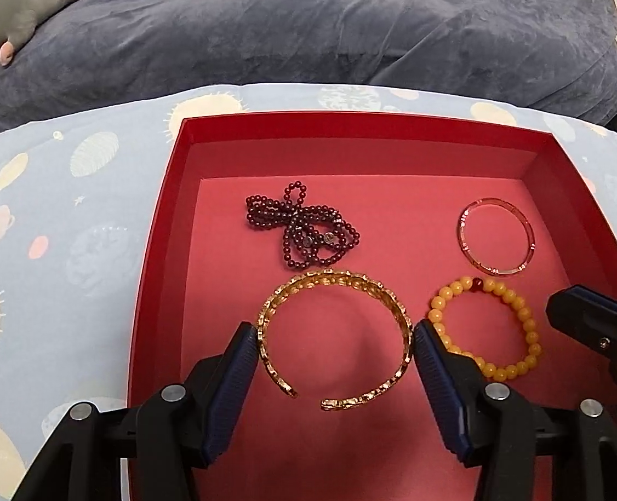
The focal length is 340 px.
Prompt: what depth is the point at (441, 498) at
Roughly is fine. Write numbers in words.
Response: Eleven centimetres

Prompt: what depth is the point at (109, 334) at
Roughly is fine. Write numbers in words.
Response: Fifteen centimetres

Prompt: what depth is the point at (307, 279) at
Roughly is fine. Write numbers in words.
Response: Fourteen centimetres

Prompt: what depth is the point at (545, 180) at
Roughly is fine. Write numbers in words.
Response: Nineteen centimetres

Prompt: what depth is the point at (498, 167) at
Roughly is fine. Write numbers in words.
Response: Twenty-one centimetres

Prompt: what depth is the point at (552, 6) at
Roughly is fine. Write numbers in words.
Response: Sixty-one centimetres

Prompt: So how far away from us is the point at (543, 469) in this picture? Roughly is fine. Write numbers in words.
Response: Eleven centimetres

